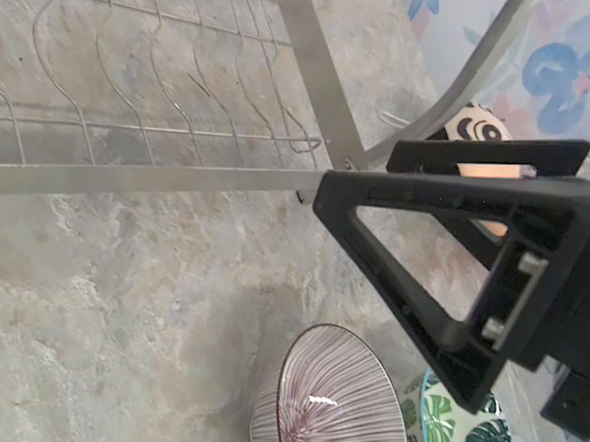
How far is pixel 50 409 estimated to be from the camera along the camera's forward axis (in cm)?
25.3

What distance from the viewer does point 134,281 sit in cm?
31.3

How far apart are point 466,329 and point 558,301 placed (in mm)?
25

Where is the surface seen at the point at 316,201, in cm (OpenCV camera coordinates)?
(0.6, -0.7, 20.4)

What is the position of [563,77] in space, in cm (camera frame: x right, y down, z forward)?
(31.3, -16.3, 72.1)

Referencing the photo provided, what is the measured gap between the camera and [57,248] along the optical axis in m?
0.282

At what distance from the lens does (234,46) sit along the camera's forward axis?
466mm

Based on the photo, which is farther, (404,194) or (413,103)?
(413,103)

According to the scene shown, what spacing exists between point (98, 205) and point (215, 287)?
0.314 ft

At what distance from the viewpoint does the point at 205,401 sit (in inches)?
12.76

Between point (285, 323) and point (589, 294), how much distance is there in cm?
25.2

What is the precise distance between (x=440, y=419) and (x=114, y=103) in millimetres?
352

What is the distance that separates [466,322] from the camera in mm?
179

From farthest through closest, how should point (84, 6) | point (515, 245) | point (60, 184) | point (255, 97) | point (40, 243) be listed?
point (255, 97)
point (84, 6)
point (40, 243)
point (60, 184)
point (515, 245)

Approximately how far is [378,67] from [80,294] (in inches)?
18.58

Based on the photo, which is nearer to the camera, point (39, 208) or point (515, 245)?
point (515, 245)

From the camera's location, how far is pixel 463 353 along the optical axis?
0.181 m

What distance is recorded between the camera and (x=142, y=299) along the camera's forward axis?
0.314 metres

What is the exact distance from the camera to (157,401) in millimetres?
299

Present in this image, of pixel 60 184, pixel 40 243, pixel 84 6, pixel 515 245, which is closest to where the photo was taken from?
pixel 515 245

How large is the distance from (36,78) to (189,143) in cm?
11.6

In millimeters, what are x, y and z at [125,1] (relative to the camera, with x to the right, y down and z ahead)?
(-128, -154, 384)
